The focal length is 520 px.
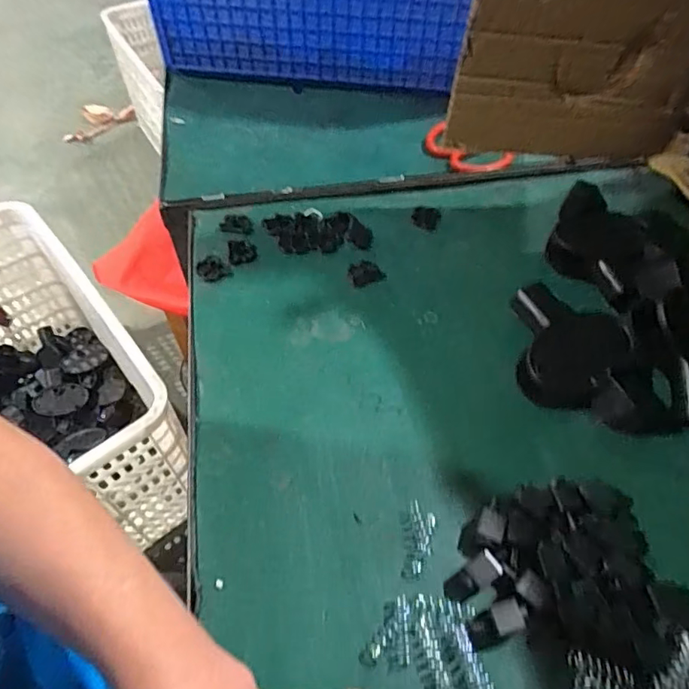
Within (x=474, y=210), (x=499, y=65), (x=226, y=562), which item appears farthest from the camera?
(x=474, y=210)

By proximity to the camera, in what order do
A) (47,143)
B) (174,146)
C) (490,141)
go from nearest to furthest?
(490,141), (174,146), (47,143)

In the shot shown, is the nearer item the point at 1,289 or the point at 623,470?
the point at 623,470

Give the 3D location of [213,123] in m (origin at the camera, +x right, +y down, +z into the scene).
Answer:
(-0.163, -0.276, 0.651)

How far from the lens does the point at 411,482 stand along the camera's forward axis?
386mm

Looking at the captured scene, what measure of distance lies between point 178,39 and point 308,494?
56.8 centimetres

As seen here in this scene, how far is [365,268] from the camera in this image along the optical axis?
50.5 centimetres

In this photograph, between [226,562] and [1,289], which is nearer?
[226,562]

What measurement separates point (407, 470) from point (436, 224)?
0.880ft

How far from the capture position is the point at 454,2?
0.549m

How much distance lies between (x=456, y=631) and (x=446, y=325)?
0.795 feet

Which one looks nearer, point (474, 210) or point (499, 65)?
point (499, 65)

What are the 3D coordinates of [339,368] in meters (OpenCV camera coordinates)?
(-0.004, 0.020, 0.448)

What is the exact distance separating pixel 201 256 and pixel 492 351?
28.6 cm

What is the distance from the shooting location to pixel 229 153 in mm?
637

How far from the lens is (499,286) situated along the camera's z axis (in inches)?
19.01

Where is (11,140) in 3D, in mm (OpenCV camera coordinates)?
(-1045, -641, 1637)

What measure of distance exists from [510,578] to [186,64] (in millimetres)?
680

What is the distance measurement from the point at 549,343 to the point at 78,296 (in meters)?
1.040

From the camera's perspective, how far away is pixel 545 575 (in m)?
0.337

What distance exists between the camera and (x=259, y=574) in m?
0.356

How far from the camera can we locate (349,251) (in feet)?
1.700

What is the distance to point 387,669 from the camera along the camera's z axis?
0.321 m
